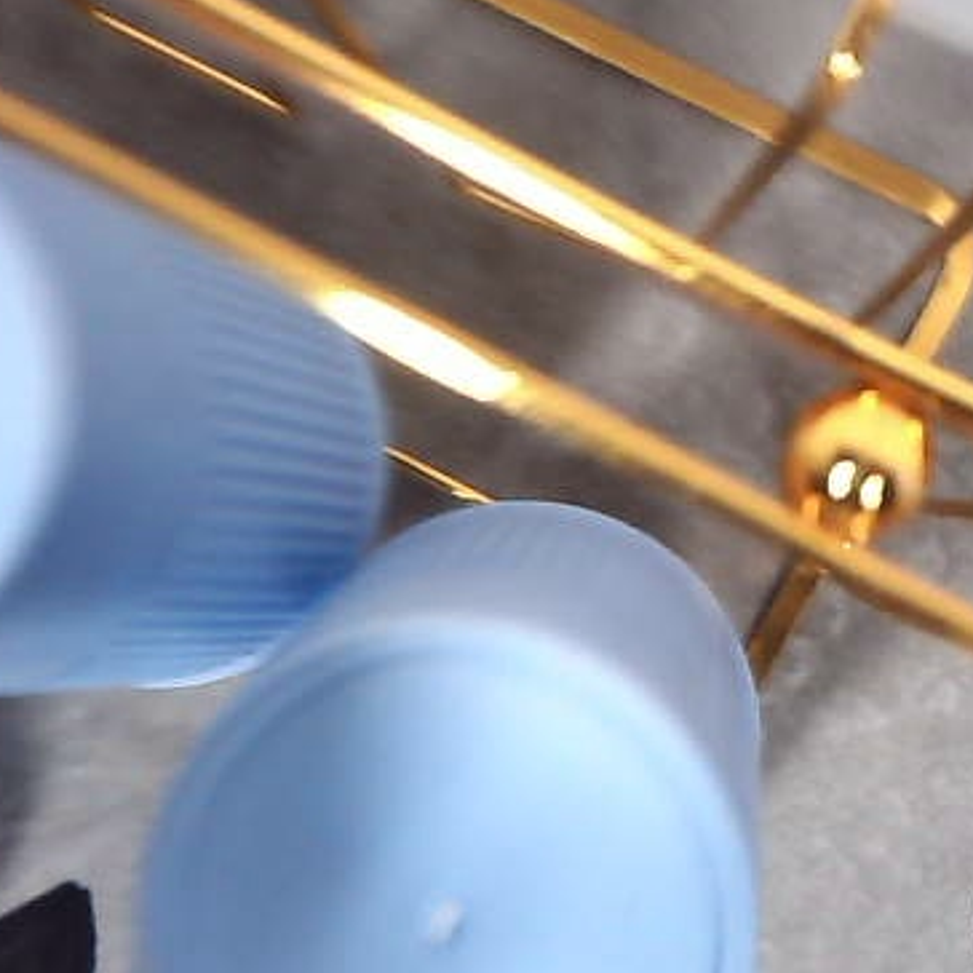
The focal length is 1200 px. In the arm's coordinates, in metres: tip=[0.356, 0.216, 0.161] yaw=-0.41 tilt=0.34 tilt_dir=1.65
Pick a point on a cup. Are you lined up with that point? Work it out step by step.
Cup: at (453, 912)
Going straight down, the gripper lands at: (547, 919)
Gap right in the picture ≈ -0.006 m
Gap up in the picture ≈ 0.005 m
Picture right, in the arm's axes = (cos(yaw), sin(yaw)) = (cos(-0.41), sin(-0.41)) = (0.917, -0.399)
Picture up, in the arm's axes = (-sin(yaw), cos(yaw)) = (0.399, 0.917)
Move = gap right × picture right + gap up × picture up = -0.006 × (0.917, -0.399) + 0.005 × (0.399, 0.917) = (-0.004, 0.007) m
Goal = tip + move = (0.356, 0.216) + (-0.004, 0.007) = (0.352, 0.223) m
Distance to move = √((-0.004)² + 0.007²) = 0.008 m
Lined up (within 0.02 m)? 0.008 < 0.02, so yes
